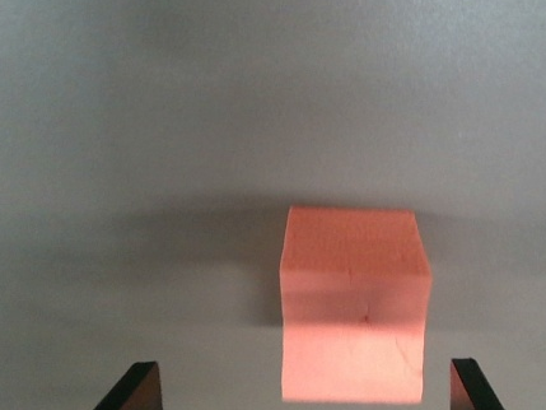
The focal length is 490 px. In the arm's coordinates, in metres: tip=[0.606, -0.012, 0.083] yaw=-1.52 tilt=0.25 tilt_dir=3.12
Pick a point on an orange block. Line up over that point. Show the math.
Orange block: pixel (353, 303)
Going straight down, the gripper lands at: (311, 316)
Offset right in the image ≈ 0.016 m
Offset up in the image ≈ 0.006 m
Image right, in the arm's axes = (cos(yaw), sin(yaw)) = (cos(-1.52), sin(-1.52)) = (0.051, -0.999)
Image up, in the arm's axes = (-sin(yaw), cos(yaw)) = (0.999, 0.051)
Move = offset right × image right + offset up × image up = 0.016 × (0.051, -0.999) + 0.006 × (0.999, 0.051) = (0.007, -0.016) m
New position = tip + move = (0.606, -0.012) + (0.007, -0.016) = (0.613, -0.028) m
Distance to move = √(0.007² + (-0.016)²) = 0.017 m
Already lined up (within 0.02 m)? 0.017 < 0.02, so yes
